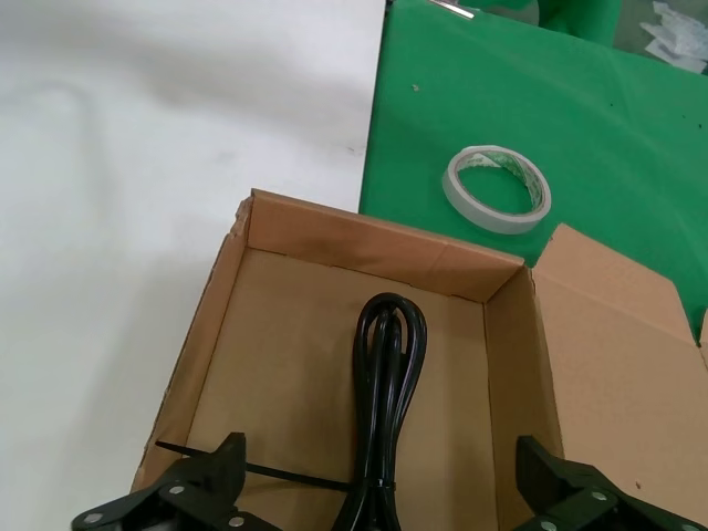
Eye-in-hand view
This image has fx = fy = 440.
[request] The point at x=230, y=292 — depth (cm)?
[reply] 26.4
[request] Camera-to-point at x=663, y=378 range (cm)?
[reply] 28.2
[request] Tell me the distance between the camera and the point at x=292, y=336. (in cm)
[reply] 26.2
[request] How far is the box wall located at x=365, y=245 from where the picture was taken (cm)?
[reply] 27.4
